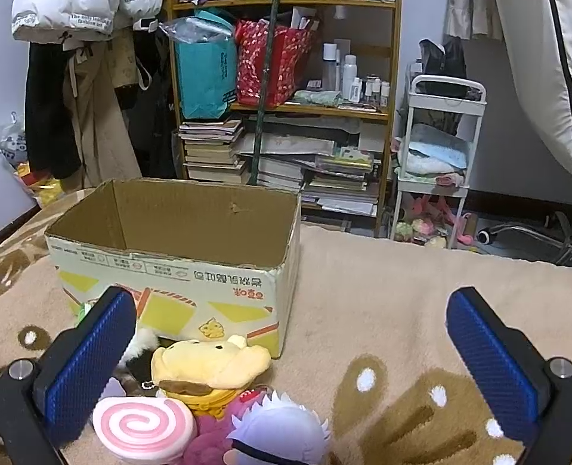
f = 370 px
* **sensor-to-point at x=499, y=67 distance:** 1.009 meters
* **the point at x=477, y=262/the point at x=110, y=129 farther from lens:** the point at x=110, y=129
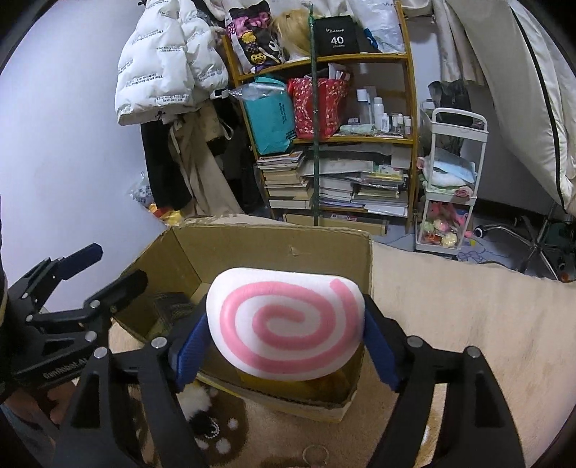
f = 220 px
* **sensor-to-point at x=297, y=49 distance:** 0.622 meters
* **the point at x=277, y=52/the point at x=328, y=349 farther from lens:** the point at x=277, y=52
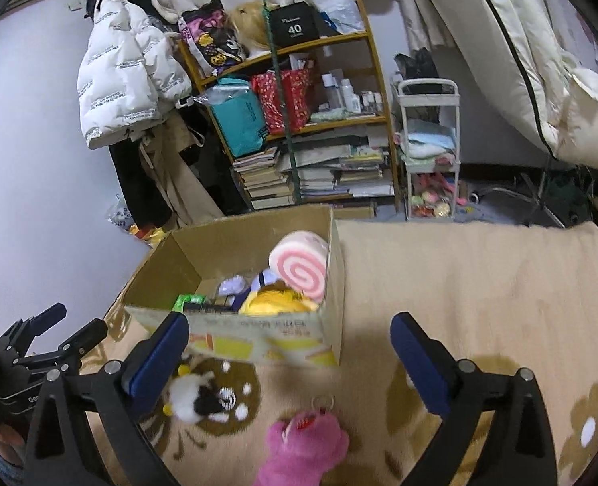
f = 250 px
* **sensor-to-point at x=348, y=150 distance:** 0.942 meters
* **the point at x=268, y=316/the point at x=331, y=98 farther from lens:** the point at x=331, y=98
